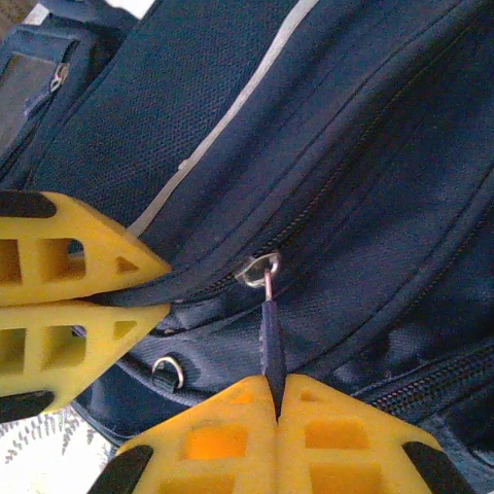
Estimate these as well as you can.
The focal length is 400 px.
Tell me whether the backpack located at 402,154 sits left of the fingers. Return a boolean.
False
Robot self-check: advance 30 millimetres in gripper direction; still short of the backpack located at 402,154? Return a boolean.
True
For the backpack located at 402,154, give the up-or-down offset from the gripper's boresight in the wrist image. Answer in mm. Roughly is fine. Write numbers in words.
Up: forty-five millimetres.
